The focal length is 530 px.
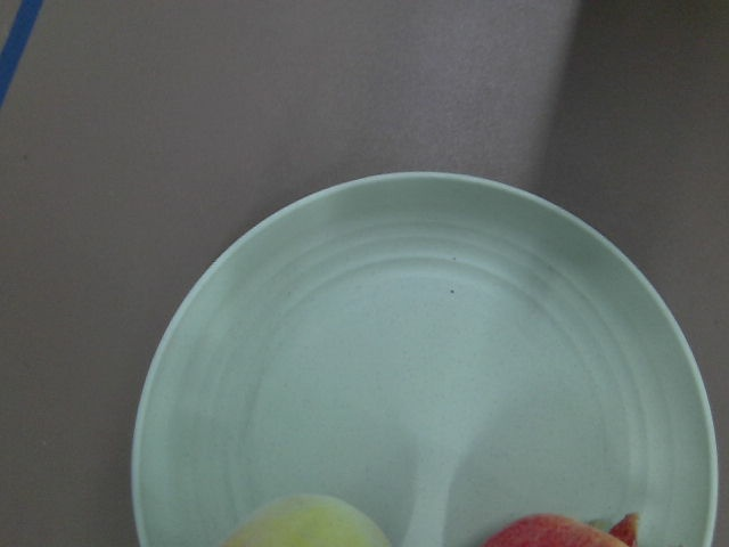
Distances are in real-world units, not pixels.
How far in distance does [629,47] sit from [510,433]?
0.183 metres

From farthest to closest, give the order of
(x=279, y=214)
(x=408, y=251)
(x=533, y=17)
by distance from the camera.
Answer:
(x=533, y=17) > (x=408, y=251) > (x=279, y=214)

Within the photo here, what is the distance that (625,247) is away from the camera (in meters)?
0.231

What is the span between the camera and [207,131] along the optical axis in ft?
0.773

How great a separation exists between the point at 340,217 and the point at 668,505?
171 mm

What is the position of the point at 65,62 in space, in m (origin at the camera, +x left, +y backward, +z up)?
(0.137, -0.240, 0.096)

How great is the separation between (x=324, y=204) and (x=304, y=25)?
9.5cm

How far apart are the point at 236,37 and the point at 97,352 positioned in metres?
0.155

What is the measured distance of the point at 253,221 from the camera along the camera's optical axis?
0.232 m

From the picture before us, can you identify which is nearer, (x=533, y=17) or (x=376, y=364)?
(x=376, y=364)

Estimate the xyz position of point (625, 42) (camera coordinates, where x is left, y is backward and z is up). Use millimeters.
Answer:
(-120, -242, 106)

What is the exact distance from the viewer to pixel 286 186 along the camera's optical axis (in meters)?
0.234

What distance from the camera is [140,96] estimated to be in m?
0.238

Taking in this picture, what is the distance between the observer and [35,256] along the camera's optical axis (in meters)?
0.230

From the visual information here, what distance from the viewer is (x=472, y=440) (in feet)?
0.712

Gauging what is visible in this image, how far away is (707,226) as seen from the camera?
23.0 centimetres

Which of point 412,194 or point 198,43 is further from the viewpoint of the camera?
point 198,43

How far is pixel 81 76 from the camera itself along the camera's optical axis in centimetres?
23.9

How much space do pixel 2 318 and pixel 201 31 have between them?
156mm

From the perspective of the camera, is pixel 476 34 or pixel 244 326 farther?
pixel 476 34

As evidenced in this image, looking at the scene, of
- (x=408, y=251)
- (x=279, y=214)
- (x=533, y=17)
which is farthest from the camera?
(x=533, y=17)

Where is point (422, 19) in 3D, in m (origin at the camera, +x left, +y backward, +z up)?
(-0.027, -0.243, 0.117)

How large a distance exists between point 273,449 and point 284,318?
54mm
